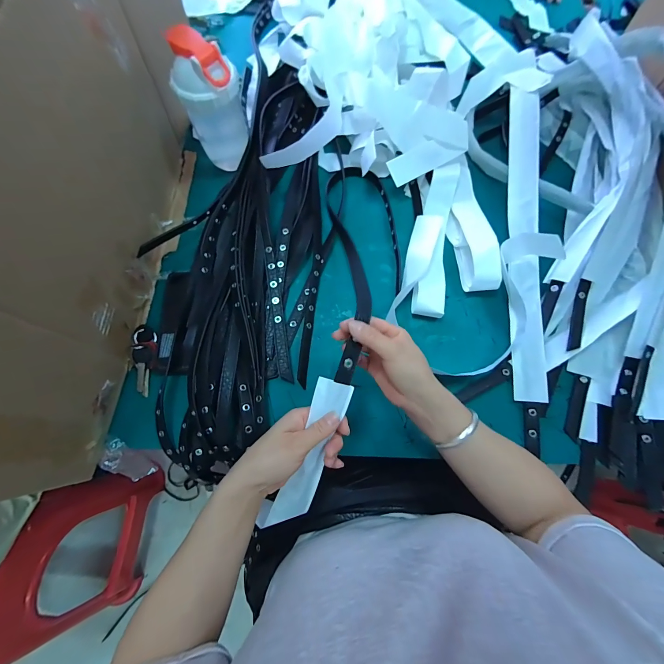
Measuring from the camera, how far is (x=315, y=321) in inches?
19.94

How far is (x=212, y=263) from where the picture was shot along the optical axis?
1.653 feet

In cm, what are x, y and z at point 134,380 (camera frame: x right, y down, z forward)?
(-29.7, 7.3, 47.1)

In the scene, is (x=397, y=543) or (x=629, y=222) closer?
(x=397, y=543)

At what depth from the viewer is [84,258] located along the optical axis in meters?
0.357

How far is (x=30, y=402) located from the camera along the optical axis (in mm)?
326

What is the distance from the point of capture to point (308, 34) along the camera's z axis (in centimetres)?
54.3

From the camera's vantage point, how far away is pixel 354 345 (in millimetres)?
360

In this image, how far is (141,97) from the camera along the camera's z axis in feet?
1.499

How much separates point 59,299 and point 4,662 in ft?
2.654

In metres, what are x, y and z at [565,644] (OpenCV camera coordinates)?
(0.144, 0.193, 0.193)

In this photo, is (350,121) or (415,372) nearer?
(415,372)

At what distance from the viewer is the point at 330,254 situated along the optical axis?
54.3 cm

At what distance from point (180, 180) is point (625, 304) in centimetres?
76.7

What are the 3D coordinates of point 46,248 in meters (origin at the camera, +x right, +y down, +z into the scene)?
(-0.279, -0.081, 0.306)

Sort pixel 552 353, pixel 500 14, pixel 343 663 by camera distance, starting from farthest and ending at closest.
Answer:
pixel 500 14 → pixel 552 353 → pixel 343 663

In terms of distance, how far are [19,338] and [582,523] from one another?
1.902ft

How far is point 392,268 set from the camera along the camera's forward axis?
1.750 feet

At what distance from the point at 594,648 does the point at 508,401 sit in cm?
30.9

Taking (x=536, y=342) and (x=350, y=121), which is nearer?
(x=536, y=342)

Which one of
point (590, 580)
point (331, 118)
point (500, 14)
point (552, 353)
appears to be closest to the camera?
point (590, 580)

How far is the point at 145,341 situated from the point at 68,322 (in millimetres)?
140

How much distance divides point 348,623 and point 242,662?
0.267ft
